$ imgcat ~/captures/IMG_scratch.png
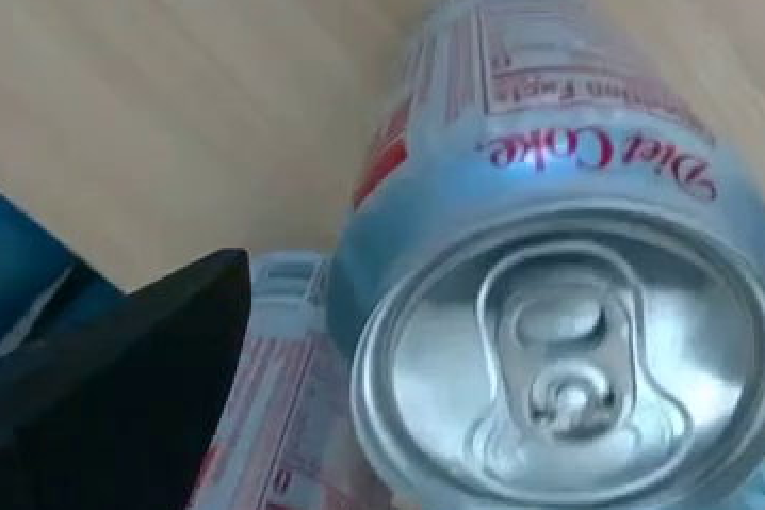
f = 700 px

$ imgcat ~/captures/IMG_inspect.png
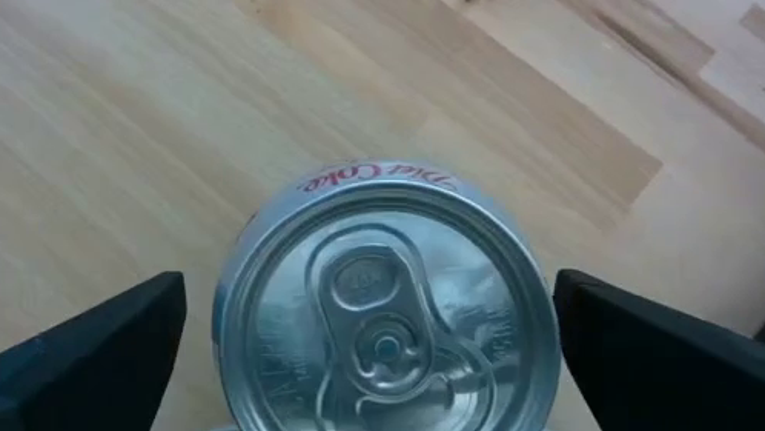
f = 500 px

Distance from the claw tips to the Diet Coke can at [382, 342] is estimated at 2cm.
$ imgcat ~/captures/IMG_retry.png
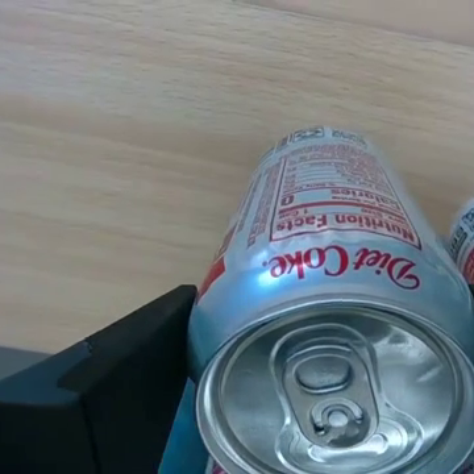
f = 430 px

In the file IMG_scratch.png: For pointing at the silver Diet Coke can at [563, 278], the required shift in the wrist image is up.
